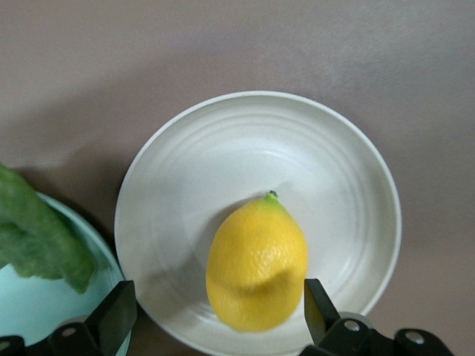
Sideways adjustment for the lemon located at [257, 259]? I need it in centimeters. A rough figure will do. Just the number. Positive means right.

2

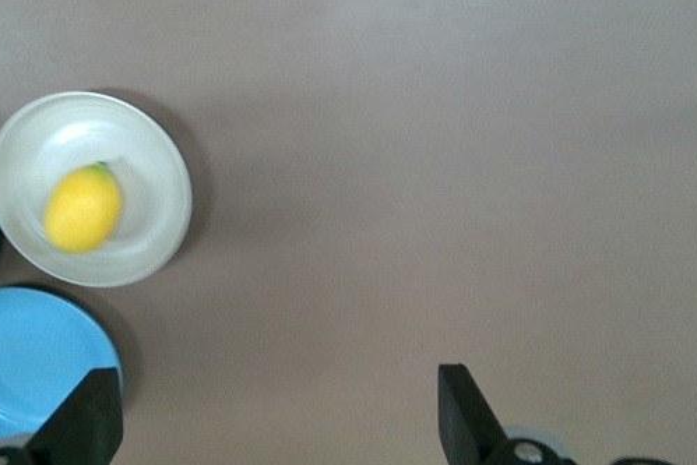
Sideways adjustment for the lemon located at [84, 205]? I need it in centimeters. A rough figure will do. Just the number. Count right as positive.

-20

